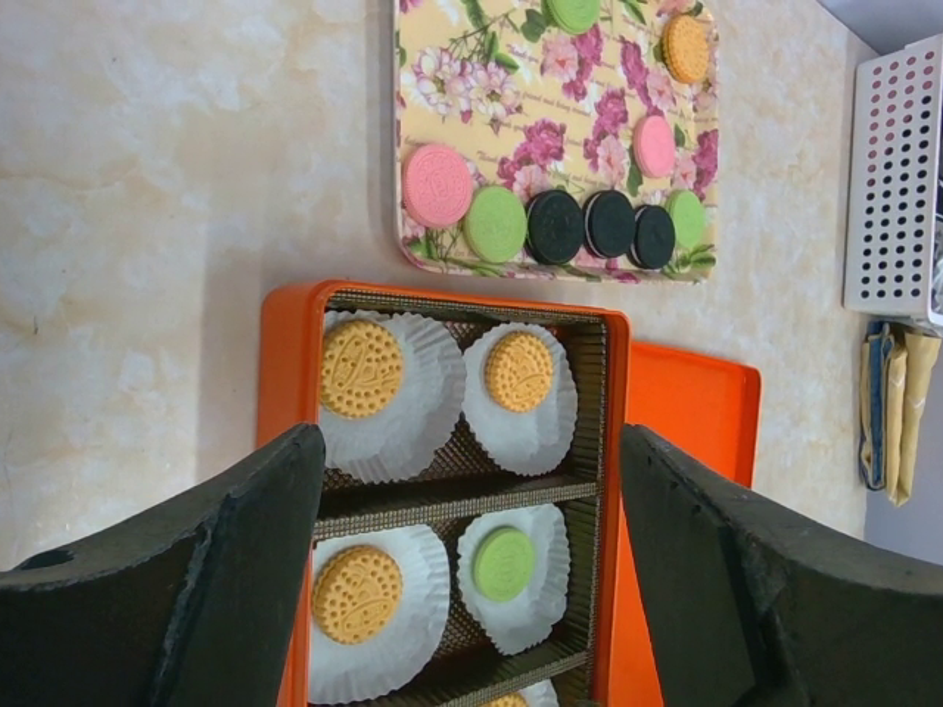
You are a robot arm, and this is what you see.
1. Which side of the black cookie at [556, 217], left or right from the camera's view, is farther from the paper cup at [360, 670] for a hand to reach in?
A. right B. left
A.
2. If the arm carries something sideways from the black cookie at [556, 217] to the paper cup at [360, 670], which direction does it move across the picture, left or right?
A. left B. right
A.
